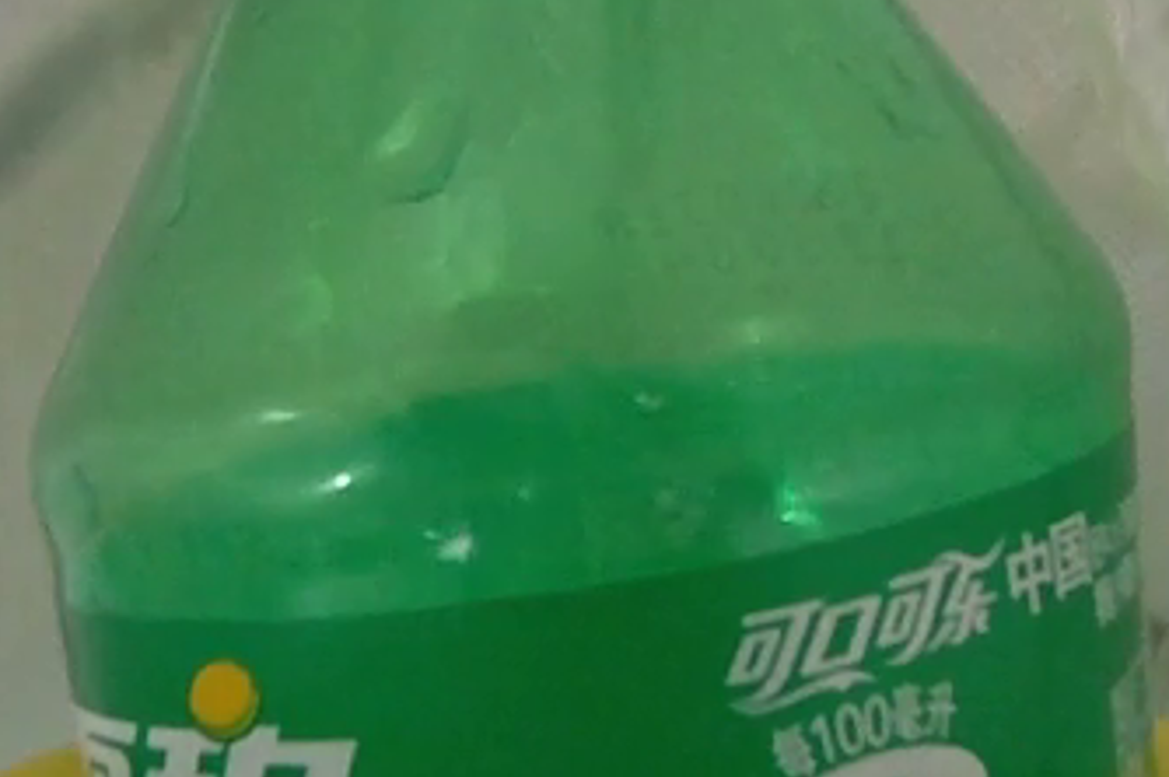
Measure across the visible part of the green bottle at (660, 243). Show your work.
Real size ≈ 5.0 cm
Opposite edges: (104, 268), (1072, 226)
Apparent size = √((1072 − 104)² + (268 − 226)²) = 969 px
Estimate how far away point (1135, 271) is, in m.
0.239
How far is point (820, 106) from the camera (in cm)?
6.8
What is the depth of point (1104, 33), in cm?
20.0
